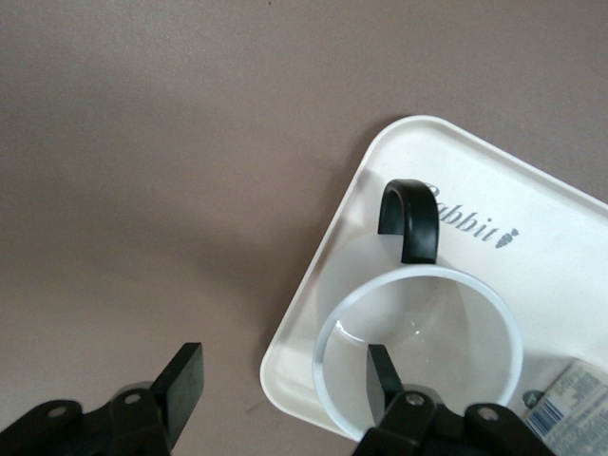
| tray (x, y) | (541, 238) |
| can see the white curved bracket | No |
